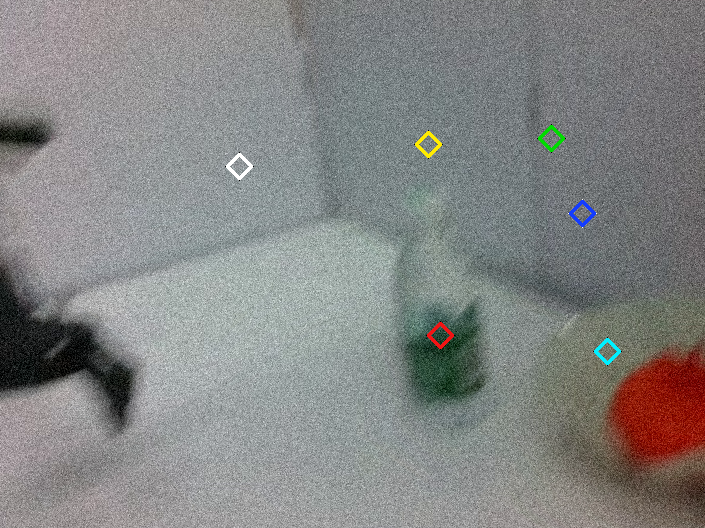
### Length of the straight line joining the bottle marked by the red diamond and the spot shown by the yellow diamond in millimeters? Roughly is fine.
356 millimeters

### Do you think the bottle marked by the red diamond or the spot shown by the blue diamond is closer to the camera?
The bottle marked by the red diamond

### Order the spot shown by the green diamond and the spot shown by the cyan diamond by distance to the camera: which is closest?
The spot shown by the cyan diamond

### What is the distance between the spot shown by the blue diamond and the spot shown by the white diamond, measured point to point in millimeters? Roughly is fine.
464 millimeters

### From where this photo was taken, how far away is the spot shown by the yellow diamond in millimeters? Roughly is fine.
791 millimeters

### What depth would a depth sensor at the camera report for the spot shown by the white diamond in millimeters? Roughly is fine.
937 millimeters

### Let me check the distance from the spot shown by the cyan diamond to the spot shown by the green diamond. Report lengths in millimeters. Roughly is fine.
211 millimeters

